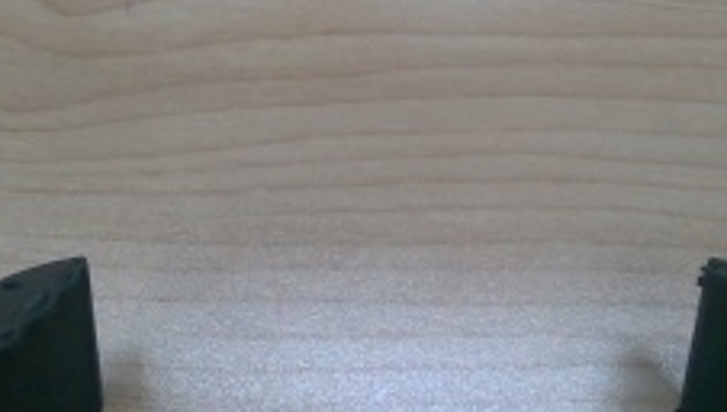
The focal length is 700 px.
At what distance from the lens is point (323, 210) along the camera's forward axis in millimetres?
119

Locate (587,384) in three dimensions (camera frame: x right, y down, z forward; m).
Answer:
(0.033, 0.027, 0.105)

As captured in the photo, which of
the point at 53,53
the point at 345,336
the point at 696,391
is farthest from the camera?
the point at 53,53

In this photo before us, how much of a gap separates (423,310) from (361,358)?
0.041ft

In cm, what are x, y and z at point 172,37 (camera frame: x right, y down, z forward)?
(-3.8, -3.3, 13.8)

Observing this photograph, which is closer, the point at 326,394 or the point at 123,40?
the point at 326,394

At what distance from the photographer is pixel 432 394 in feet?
0.338

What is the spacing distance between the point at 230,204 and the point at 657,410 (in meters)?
0.074

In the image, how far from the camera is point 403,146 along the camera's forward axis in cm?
12.6

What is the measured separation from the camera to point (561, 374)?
4.16 inches

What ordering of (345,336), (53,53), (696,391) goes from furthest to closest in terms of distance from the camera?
(53,53)
(345,336)
(696,391)

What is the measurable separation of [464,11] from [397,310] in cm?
6.7

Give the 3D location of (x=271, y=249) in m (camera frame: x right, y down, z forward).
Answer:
(-0.015, 0.007, 0.114)

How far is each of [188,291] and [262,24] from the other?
0.059 m

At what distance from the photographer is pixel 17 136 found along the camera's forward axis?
0.406 feet

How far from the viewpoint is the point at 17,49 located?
5.31 inches

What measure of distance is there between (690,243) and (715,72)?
0.040 m

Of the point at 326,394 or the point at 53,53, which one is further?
the point at 53,53

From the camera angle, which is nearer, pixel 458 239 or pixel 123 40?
pixel 458 239

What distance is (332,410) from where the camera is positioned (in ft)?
0.331

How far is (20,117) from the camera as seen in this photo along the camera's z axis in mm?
126

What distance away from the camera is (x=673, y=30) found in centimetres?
14.4

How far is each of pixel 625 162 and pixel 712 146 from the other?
0.055ft
